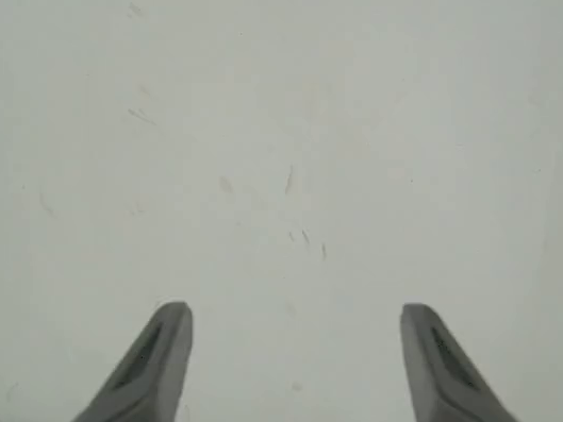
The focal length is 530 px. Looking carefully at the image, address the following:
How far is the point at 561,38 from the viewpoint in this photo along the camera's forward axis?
1.381 feet

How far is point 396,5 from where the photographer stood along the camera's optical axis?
1.468 ft

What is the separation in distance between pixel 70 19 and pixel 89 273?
251 millimetres

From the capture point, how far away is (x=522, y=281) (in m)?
0.460

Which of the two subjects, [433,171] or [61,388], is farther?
[61,388]

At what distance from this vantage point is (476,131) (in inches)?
17.58

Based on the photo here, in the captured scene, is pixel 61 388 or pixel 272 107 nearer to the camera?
pixel 272 107

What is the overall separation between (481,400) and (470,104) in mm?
407

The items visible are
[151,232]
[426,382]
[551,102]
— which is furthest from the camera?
[151,232]

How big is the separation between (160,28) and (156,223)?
0.183 m

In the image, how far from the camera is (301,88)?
47.4cm

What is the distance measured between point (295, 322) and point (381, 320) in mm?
85

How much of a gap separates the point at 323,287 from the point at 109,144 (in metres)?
0.251

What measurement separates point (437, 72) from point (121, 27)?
29.1cm

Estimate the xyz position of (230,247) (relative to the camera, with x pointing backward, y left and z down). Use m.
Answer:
(-0.514, 0.050, 0.036)

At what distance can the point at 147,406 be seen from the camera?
7.9 cm

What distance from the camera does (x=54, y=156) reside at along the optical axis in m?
0.537

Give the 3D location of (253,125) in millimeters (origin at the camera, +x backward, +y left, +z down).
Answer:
(-489, 25, -77)

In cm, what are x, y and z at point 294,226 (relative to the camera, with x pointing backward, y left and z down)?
(-49.6, -1.2, 1.6)

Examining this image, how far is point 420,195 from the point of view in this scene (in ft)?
1.527

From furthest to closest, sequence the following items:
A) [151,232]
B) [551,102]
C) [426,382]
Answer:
[151,232] → [551,102] → [426,382]

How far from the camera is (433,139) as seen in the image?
0.456 meters

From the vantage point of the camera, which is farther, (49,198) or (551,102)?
(49,198)
